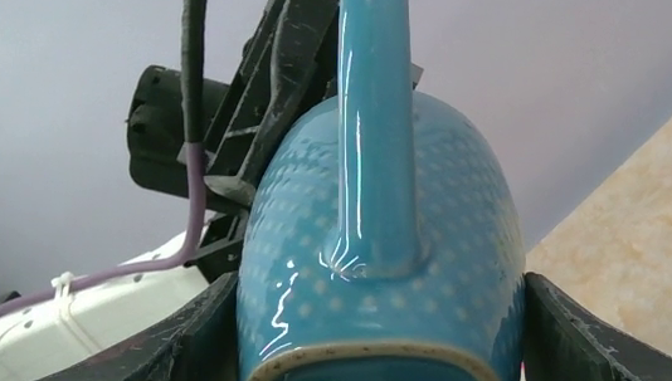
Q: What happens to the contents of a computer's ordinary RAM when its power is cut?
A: The contents are lost, because ordinary RAM is volatile.
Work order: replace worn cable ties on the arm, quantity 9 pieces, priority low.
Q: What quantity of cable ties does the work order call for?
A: The work order calls for 9 pieces.
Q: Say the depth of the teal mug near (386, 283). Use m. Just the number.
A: 0.097
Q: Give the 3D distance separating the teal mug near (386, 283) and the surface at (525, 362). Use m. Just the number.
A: 0.059
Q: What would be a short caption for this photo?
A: Dotted mug held by a gripper
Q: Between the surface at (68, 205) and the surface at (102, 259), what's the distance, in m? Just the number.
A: 0.079
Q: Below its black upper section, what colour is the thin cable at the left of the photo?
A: Purple
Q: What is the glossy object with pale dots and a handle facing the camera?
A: A mug
